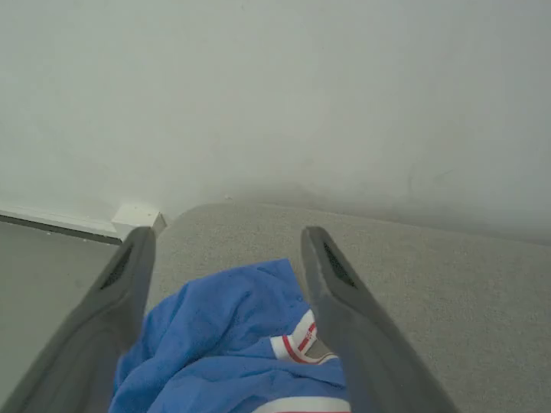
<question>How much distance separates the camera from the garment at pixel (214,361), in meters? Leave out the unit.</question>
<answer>0.306</answer>
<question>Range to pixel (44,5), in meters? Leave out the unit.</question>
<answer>0.413</answer>
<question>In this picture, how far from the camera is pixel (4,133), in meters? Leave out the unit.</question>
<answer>0.627</answer>
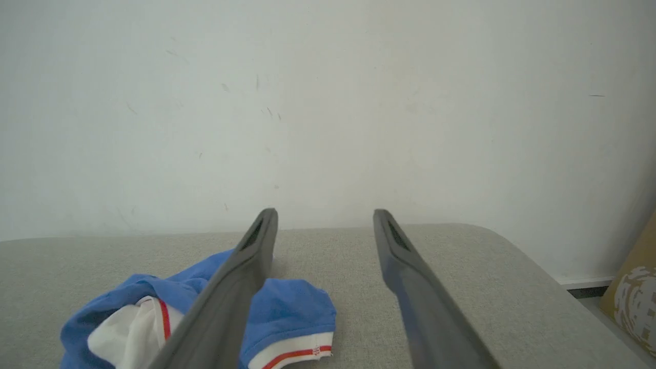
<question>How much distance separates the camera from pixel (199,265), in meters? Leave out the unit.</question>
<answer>0.286</answer>
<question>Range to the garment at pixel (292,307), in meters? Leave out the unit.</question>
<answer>0.240</answer>
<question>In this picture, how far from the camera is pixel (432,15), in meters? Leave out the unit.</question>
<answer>0.415</answer>
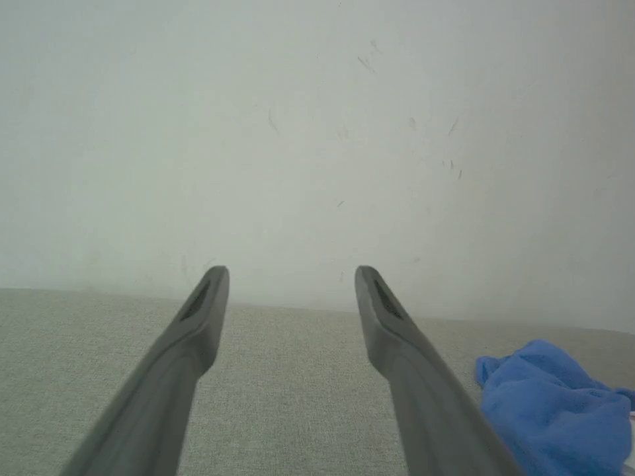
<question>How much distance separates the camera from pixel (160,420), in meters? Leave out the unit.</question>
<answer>0.060</answer>
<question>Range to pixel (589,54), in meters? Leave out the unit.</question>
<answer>0.460</answer>
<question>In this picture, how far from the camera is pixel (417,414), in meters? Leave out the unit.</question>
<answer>0.064</answer>
